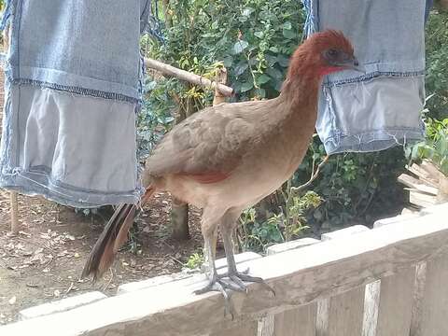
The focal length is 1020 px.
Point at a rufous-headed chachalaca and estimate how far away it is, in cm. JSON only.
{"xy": [234, 157], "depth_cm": 144.0}
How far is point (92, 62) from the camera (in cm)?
112.4
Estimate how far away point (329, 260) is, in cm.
143.9
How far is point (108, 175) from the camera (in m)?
1.149
